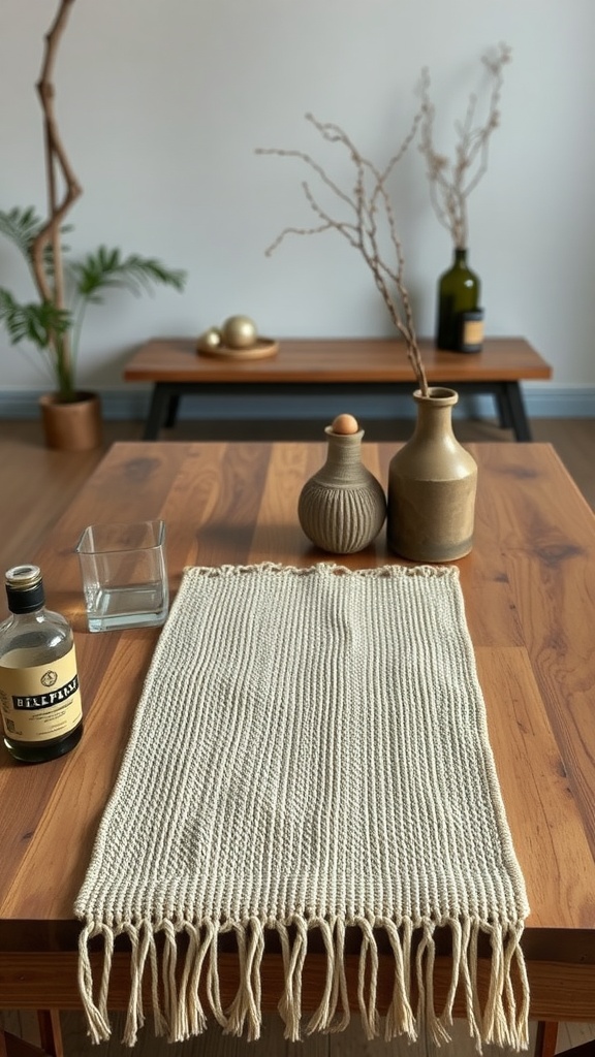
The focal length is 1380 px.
When the dark glass bottle at <458, 305> and the cream knitted runner at <308, 805> are compared by distance to the camera, the closer is the cream knitted runner.
In reality, the glass of water is 0.09 m wide.
The estimated length of the ceramic vase at <432, 486> is 0.19 m.
To grasp the dark glass bottle at <458, 305>, the gripper must open about 0.09 m.
The real-world width of the tassel at <87, 986> is close to 0.01 m.
At full length, the tassel at <87, 986> measures close to 0.10 m.
Width-wise, the ceramic vase at <432, 486> comes in at 0.09 m.
